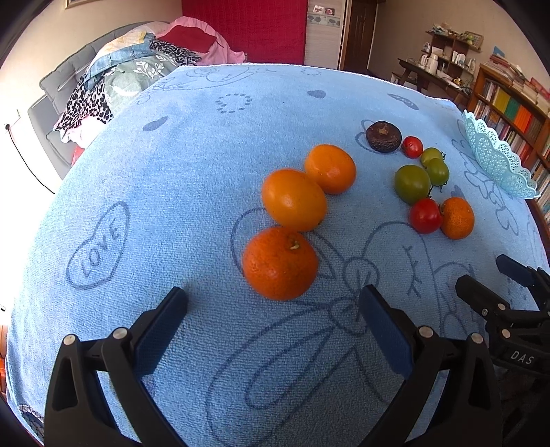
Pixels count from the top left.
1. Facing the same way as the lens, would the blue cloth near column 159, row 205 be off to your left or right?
Left.
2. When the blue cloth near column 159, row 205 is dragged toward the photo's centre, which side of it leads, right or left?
Right.
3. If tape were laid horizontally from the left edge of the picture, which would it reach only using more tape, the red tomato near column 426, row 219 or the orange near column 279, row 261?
The red tomato.
